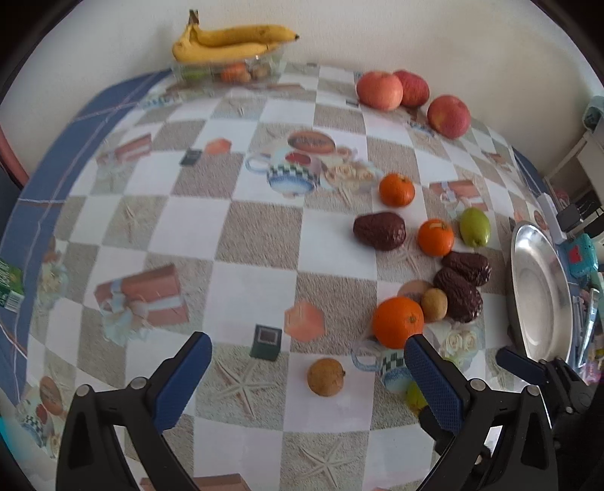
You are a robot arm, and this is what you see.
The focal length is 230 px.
Question: Is the spot at (158, 301) in excess of 6.5 cm from the lens? Write 1 for yes and 0 for no.
Answer: 1

Question: Is the spot at (140, 237) in excess of 40 cm from the lens? Write 1 for yes and 0 for no.
Answer: 0

Question: Is the spot at (213, 98) in excess of 10 cm from the lens? Write 1 for yes and 0 for no.
Answer: 1

Question: Is the spot at (267, 299) in excess of 10 cm from the lens? Write 1 for yes and 0 for no.
Answer: 1

